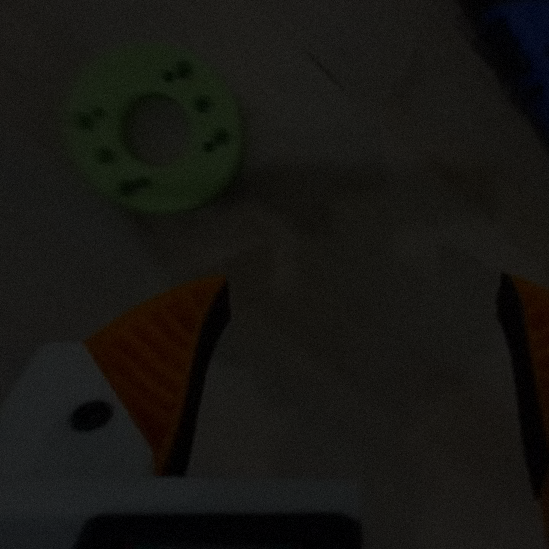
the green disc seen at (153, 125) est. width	8.9 cm
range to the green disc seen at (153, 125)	30.9 cm
